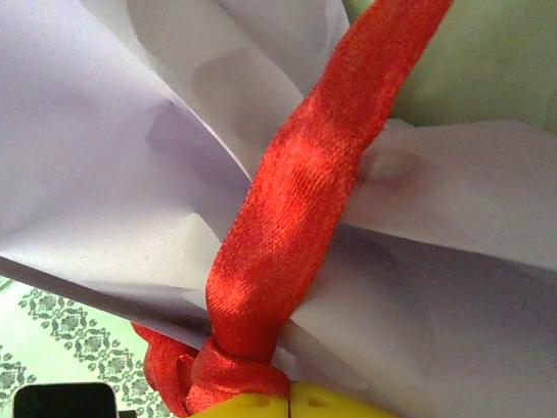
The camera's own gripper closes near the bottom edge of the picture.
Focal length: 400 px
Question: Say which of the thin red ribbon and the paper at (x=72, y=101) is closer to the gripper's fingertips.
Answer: the thin red ribbon

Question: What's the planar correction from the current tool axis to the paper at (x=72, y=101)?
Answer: left by 61 mm, up by 61 mm

